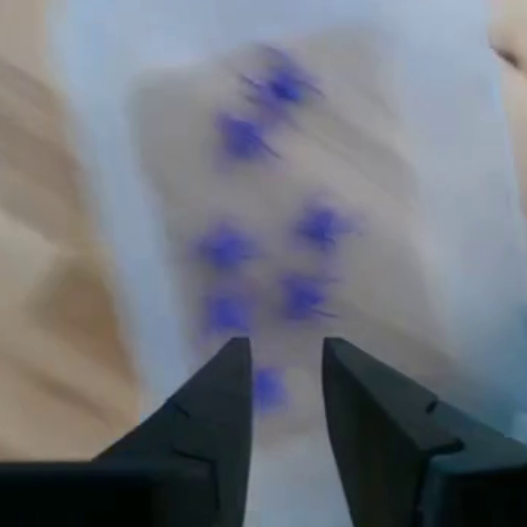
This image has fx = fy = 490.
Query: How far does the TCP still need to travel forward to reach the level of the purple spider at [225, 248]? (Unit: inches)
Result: About 4.3 inches along the axis.
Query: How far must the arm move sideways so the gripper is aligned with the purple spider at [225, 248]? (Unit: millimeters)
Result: Roughly 21 millimeters left for the purple spider at [225, 248].
